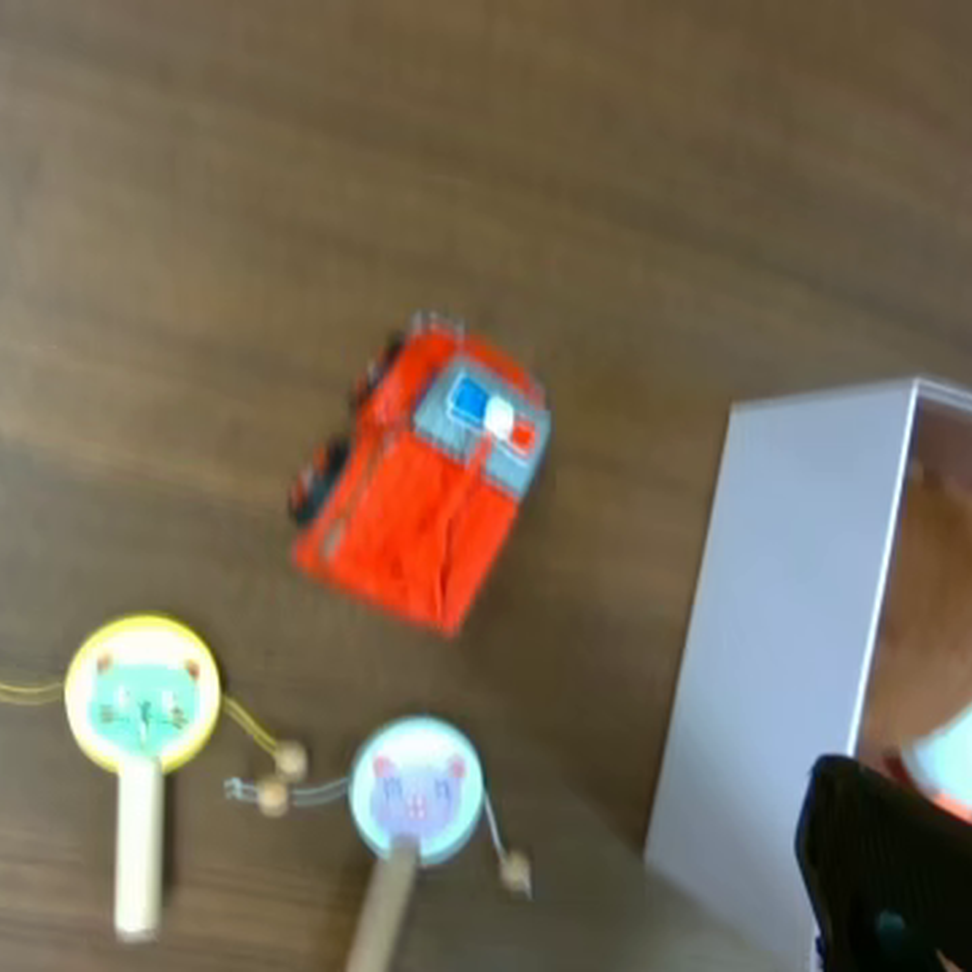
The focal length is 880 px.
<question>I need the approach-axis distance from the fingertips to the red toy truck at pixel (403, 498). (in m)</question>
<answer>0.158</answer>
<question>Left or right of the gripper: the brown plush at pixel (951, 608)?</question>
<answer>right</answer>
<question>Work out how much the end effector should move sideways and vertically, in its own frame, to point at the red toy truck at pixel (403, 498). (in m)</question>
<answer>right 0.006 / down 0.043</answer>
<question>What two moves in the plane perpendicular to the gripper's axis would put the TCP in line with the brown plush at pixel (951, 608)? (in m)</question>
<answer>right 0.197 / down 0.098</answer>
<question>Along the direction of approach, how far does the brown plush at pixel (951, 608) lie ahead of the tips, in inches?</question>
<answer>7.2</answer>
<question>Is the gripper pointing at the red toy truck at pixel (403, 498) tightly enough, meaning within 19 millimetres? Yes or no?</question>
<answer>no</answer>
